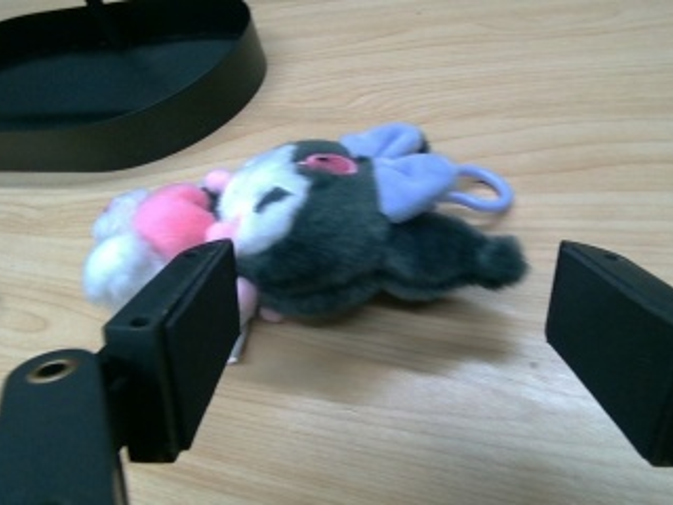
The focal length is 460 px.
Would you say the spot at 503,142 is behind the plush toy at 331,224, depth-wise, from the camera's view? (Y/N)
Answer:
Y
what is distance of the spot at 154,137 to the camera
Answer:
That's 24.5 cm.
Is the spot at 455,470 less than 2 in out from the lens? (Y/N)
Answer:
N
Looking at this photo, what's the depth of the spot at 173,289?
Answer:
Around 7.7 cm.
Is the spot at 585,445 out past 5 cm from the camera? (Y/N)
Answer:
Y
